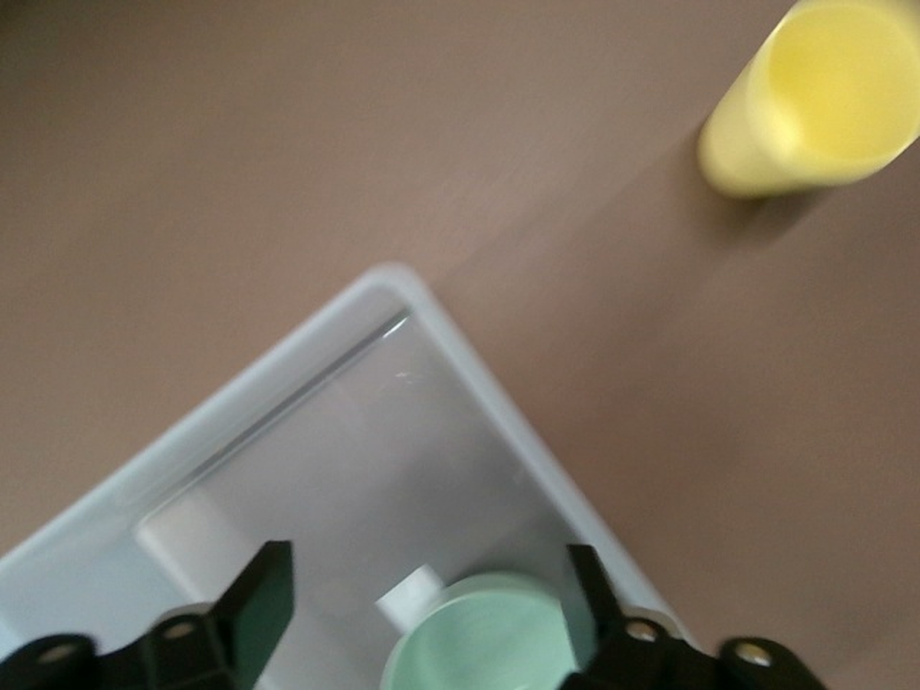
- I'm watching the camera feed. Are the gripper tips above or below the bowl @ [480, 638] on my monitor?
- Above
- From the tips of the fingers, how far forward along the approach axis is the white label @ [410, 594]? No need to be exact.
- Approximately 6 inches
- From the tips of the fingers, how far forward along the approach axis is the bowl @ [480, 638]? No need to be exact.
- Approximately 6 inches
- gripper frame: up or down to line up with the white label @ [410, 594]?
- Down
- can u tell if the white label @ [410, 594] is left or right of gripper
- Left
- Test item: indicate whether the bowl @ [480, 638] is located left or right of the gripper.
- Right
